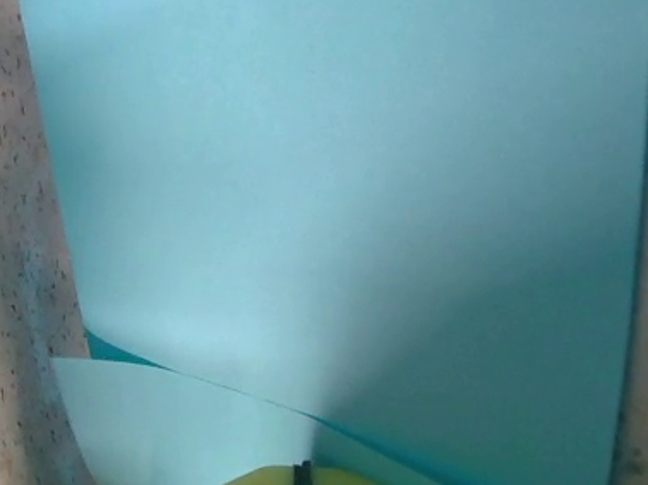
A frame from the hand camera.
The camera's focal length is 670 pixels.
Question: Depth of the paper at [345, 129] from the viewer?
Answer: 3.2 inches from the camera.

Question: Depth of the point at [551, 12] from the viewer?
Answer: 2.4 inches from the camera.

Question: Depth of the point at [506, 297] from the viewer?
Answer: 2.7 inches from the camera.

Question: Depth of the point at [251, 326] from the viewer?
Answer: 4.0 inches from the camera.

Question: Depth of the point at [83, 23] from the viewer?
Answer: 4.8 inches from the camera.

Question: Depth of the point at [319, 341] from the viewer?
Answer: 3.6 inches from the camera.

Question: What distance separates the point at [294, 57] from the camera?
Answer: I'd estimate 3.4 inches.

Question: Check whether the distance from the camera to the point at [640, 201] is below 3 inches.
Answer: Yes.

